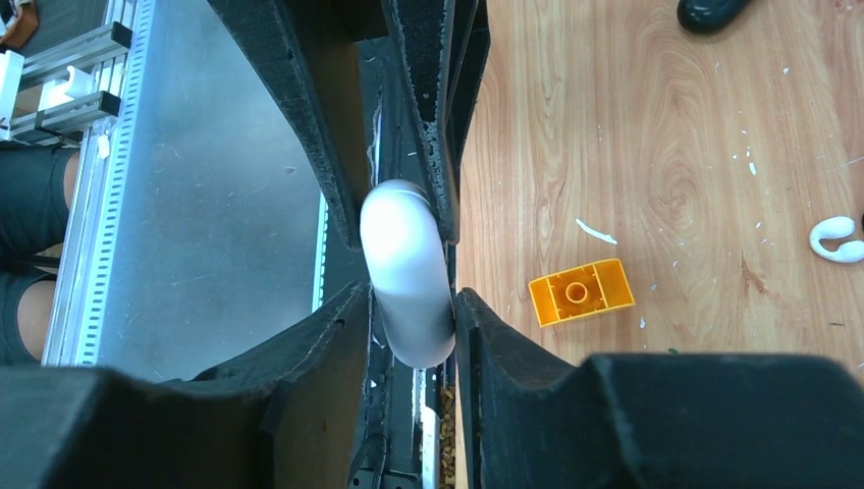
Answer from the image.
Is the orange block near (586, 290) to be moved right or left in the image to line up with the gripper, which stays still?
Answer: Left.
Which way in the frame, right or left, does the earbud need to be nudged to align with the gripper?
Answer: Left.
